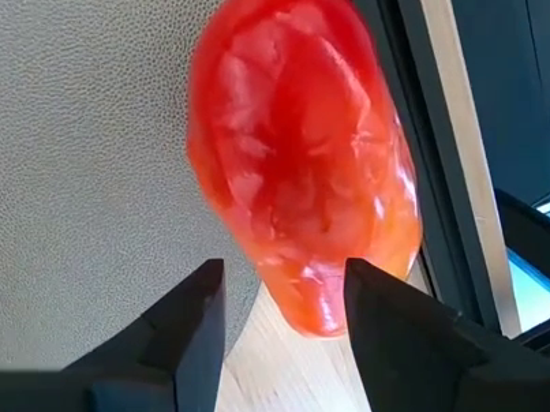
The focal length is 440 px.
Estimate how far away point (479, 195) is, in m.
0.166
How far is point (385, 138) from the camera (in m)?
0.115
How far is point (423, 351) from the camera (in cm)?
6.8
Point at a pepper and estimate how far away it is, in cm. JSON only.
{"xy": [303, 149], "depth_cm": 11.5}
